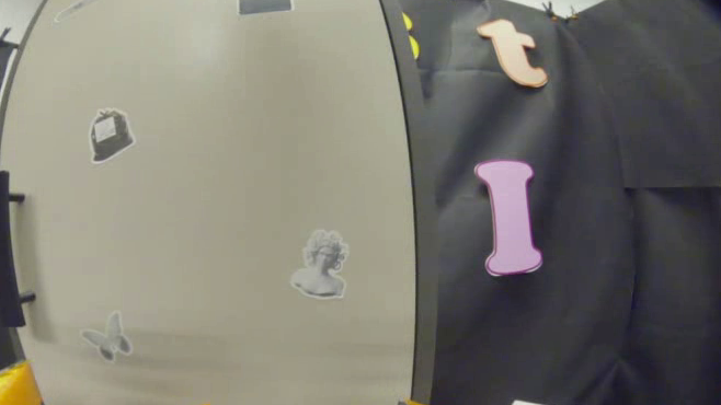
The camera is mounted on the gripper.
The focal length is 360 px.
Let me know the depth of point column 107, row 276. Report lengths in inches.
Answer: Approx. 8.2 in
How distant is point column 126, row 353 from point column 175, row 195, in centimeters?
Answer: Approx. 14.7 cm
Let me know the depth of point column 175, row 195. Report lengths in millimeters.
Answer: Approx. 227 mm
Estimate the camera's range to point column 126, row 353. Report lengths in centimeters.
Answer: Approx. 20.3 cm
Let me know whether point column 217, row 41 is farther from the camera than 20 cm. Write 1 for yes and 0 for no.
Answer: 1
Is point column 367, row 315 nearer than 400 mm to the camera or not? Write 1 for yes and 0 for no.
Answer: 1
